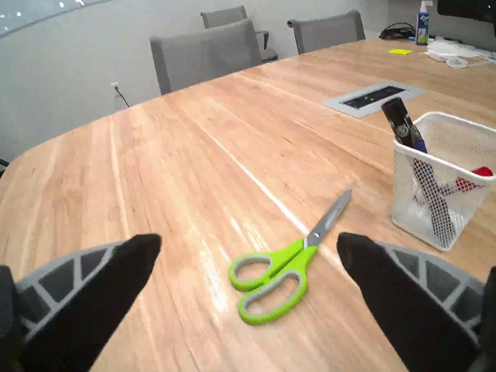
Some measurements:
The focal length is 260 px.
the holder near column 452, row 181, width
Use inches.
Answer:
About 3.5 inches.
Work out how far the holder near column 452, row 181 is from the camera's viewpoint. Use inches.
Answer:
About 8.0 inches.
